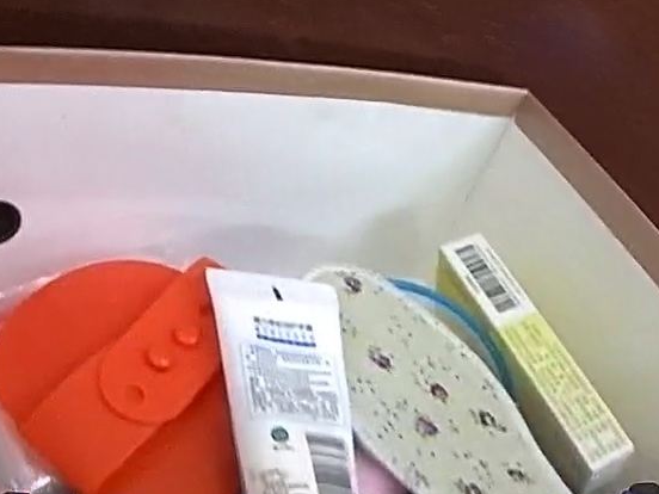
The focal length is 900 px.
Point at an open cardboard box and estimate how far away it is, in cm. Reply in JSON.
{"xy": [179, 156], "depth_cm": 33.4}
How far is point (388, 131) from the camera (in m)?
0.372
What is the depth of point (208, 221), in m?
0.363
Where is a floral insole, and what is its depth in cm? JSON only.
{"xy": [466, 431], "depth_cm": 30.6}
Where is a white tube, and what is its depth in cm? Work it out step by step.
Location: (293, 419)
Endpoints: (242, 492), (353, 473)
Apparent size = sqrt((353 - 242)^2 + (492 - 473)^2) = 113 px
True size: about 3.4 cm
Distance from the camera = focal length * true size / apparent size = 900 * 3.4 / 113 = 27.1 cm
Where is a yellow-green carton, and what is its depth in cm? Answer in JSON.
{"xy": [537, 359], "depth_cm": 34.1}
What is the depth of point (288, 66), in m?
0.327
